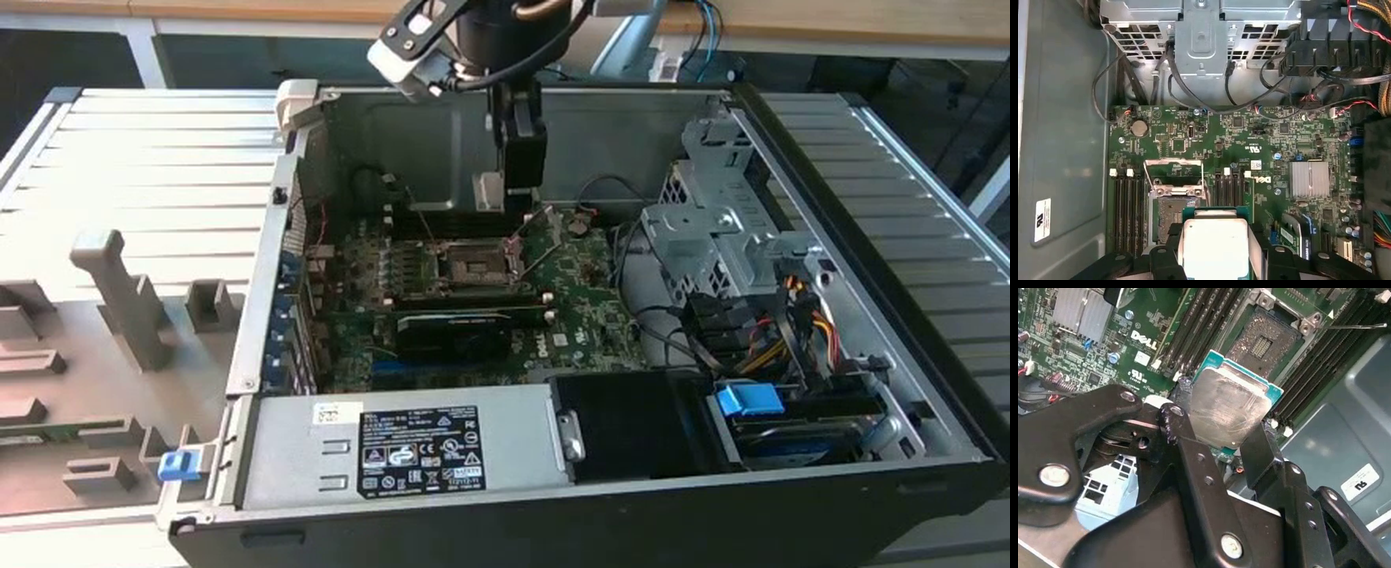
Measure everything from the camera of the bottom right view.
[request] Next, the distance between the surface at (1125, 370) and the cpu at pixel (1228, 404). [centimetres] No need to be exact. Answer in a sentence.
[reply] The Euclidean distance from the surface at (1125, 370) to the cpu at pixel (1228, 404) measures 17 cm.
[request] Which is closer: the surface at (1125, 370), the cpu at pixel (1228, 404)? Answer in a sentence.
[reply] Between the surface at (1125, 370) and the cpu at pixel (1228, 404), the lens is nearest to the cpu at pixel (1228, 404).
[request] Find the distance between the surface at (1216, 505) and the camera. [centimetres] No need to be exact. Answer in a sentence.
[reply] The camera is separated from the surface at (1216, 505) by 7 cm.
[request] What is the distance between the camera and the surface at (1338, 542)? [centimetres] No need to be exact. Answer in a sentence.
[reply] From the lens, the surface at (1338, 542) is about 10 cm away.
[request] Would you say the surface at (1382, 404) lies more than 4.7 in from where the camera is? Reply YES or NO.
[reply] YES.
